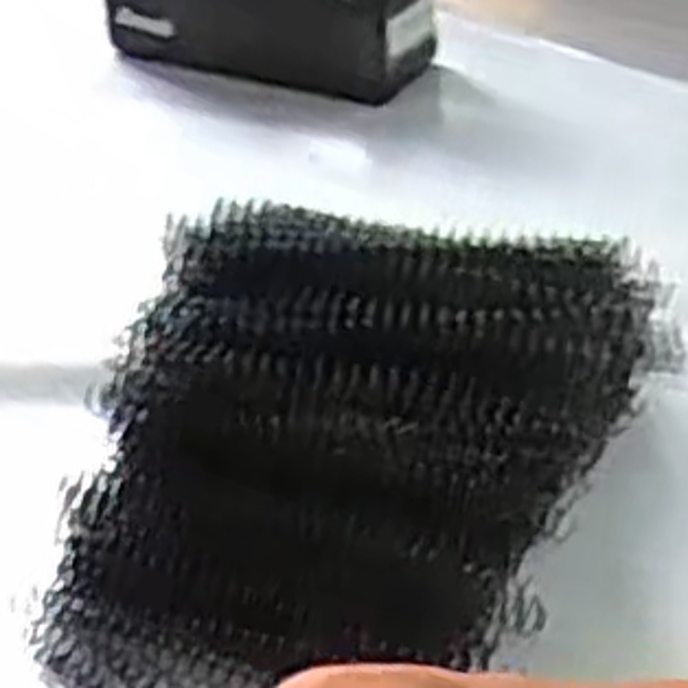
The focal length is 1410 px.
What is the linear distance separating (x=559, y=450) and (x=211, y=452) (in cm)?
11.6

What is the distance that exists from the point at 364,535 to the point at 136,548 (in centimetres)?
8.3

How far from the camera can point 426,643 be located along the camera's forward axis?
0.449 metres

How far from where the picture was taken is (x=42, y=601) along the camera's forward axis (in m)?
0.479

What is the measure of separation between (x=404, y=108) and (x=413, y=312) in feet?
1.159

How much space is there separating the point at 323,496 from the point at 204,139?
456 millimetres

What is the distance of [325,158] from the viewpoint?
830mm

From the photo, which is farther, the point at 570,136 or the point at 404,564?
the point at 570,136

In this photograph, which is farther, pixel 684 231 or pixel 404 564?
pixel 684 231

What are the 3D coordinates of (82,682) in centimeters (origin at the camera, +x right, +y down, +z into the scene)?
(-8.7, 11.3, 45.9)

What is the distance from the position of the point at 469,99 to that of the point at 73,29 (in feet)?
0.899

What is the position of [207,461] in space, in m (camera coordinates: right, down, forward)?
(-0.046, 0.039, 0.472)

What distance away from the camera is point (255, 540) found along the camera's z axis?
465 millimetres

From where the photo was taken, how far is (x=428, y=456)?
1.486 feet

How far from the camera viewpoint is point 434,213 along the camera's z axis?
843 millimetres

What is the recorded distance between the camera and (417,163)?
827 mm

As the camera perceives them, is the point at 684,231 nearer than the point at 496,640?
No

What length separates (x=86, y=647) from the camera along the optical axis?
0.469 metres

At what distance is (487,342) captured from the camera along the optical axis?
18.75 inches

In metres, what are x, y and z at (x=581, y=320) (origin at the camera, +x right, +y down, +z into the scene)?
(0.079, -0.007, 0.473)

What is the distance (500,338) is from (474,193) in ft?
1.216
